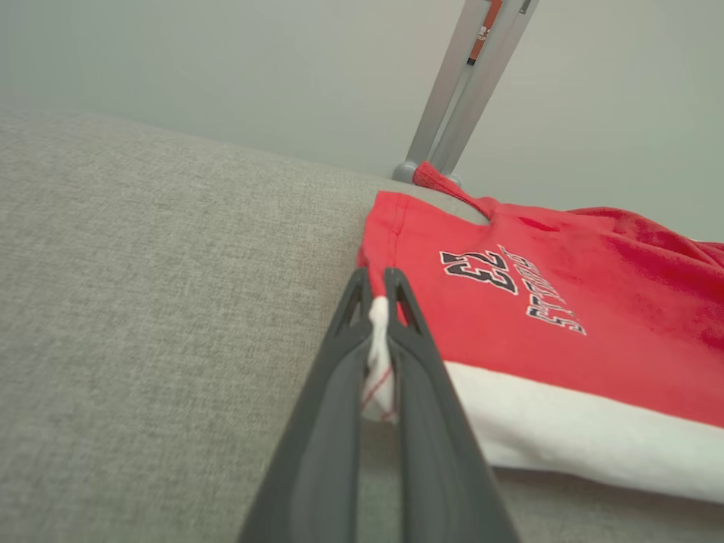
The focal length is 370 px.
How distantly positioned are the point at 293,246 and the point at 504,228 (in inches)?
5.30

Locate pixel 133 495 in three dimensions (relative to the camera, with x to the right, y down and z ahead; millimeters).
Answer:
(-58, 57, 94)

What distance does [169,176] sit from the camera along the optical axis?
18.9 cm

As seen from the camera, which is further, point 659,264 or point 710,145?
point 710,145

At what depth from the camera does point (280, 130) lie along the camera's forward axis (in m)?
0.521

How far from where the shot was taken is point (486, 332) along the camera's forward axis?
0.139 metres

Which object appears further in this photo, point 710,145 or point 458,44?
point 710,145

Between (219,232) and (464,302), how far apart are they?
0.111m

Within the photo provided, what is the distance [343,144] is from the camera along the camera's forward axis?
53.7 centimetres

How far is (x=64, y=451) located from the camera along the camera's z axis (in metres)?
0.096

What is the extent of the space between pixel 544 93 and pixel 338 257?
458mm

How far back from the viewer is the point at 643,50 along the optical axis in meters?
0.438

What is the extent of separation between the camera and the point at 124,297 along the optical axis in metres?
0.131

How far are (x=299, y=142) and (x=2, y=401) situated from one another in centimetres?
48.8

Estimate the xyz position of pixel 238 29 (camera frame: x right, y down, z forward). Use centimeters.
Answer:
(-14.7, -29.1, 43.0)

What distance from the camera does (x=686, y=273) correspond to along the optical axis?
20.9 centimetres

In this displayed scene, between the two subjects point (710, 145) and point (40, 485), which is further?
point (710, 145)

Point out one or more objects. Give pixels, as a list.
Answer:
- garment [600, 316]
